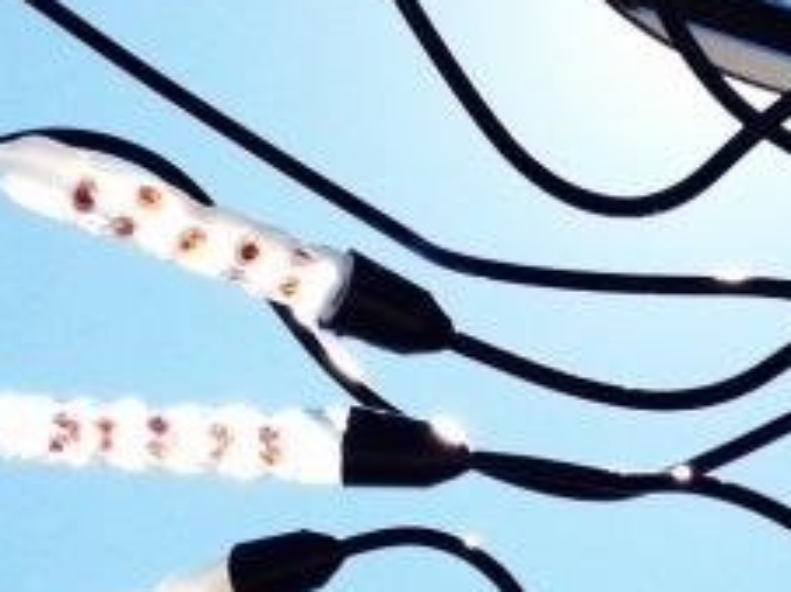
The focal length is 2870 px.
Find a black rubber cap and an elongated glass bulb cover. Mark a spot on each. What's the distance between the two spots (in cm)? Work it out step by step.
Black rubber cap: at (397, 453), depth ~ 153.9 cm
Elongated glass bulb cover: at (166, 436), depth ~ 150.9 cm
Offset in the image plane ~ 12.0 cm
Depth offset = 153.9 - 150.9 = 3.0 cm
Distance = sqrt(offset in the image plane**2 + depth offset**2) = sqrt(12.0**2 + 3.0**2) = 12.4 cm
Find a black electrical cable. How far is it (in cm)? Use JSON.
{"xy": [313, 176], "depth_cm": 157.1}
